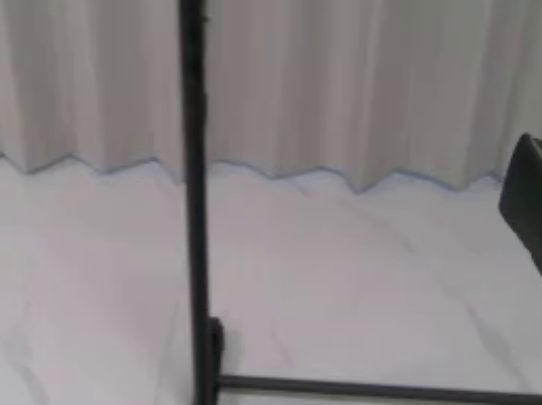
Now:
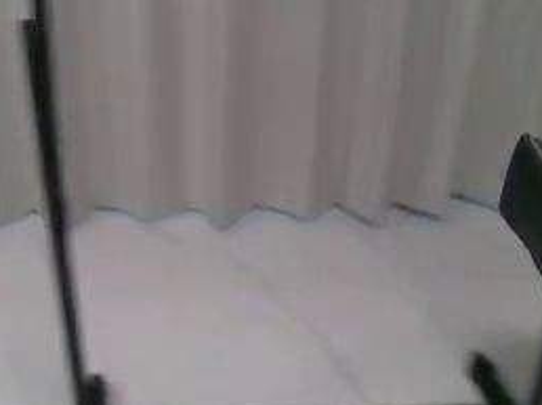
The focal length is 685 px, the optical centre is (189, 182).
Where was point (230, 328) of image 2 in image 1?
[363, 286]
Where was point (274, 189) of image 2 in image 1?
[419, 144]
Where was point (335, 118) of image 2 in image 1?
[500, 64]
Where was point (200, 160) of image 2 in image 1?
[338, 104]
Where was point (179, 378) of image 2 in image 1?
[304, 333]
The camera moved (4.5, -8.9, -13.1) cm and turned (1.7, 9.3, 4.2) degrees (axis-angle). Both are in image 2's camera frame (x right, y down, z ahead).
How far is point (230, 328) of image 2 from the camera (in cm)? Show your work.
Same point in image 1: (363, 286)
Lens distortion: small
With the camera's turn undone = (363, 286) rotated by (-1.7, -9.3, -4.2) degrees = (257, 295)
Shift in y = 295 - 328 = -33 px
Pixels from centre = 295 - 182 = 113 px
Depth = (focal length * move down - pixels from centre * move ahead) / shift = (685 * (-8.9) - 113 * (-13.1)) / (-33) = (-6096.5 - (-1480.3)) / (-33) = -4616.2 / (-33) = 139.9 cm
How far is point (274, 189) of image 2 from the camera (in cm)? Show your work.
Same point in image 1: (419, 144)
Lens distortion: small
With the camera's turn undone = (419, 144) rotated by (-1.7, -9.3, -4.2) degrees = (298, 153)
Shift in y = 153 - 189 = -36 px
Pixels from centre = 153 - 182 = -29 px
Depth = (focal length * move down - pixels from centre * move ahead) / shift = (685 * (-8.9) - (-29) * (-13.1)) / (-36) = (-6096.5 - 379.9) / (-36) = -6476.4 / (-36) = 179.9 cm
